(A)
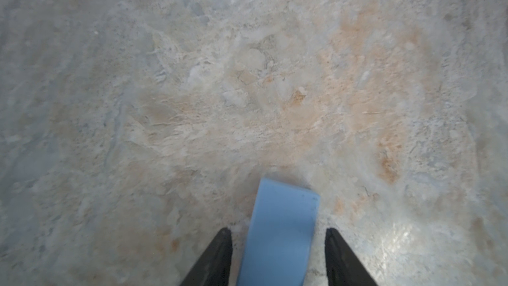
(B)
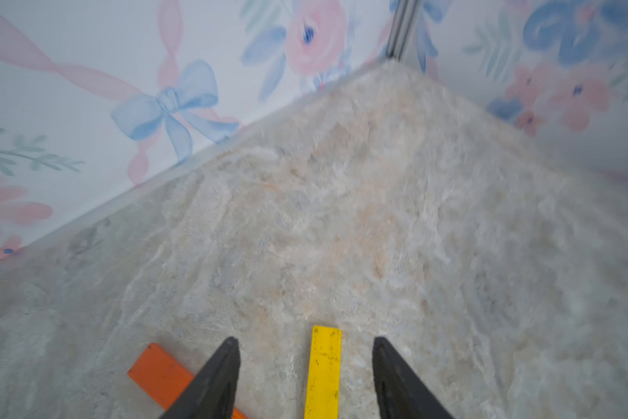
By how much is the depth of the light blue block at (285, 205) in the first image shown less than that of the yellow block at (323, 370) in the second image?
13.1 centimetres

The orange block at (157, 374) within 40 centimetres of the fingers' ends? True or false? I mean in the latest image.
true

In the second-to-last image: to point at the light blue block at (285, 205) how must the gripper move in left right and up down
0.2 centimetres to the right and 1.5 centimetres up

